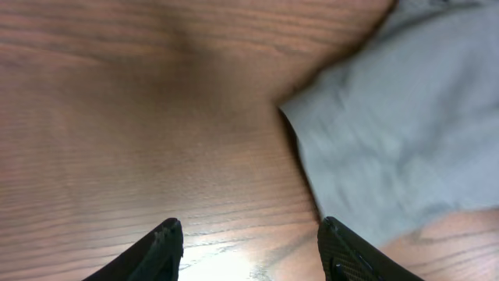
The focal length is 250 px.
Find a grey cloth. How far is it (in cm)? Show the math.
Pixel: (394, 116)
Opposite edges: (390, 15), (390, 239)
Span in the image = 239 - 15 = 224 px
Real span ≈ 27.1 cm
Depth = focal length × real span / span in the image = 250 × 27.1 / 224 = 30.2 cm
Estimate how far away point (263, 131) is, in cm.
25.7
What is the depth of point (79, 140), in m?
0.211
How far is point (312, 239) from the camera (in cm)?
26.0
